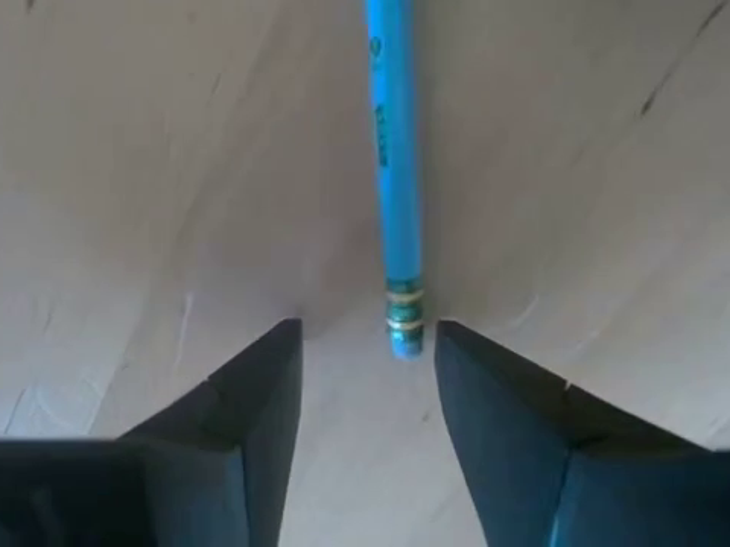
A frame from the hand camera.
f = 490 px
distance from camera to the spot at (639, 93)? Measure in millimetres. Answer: About 93 mm.
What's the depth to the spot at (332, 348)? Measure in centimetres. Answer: Its depth is about 10.9 cm.
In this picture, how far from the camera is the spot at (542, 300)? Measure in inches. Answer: I'd estimate 4.3 in.
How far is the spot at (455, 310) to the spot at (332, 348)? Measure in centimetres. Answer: Best guess: 2.8 cm.
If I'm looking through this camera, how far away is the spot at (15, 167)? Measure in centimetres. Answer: Approximately 8.5 cm.
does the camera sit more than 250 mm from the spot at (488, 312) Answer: No.
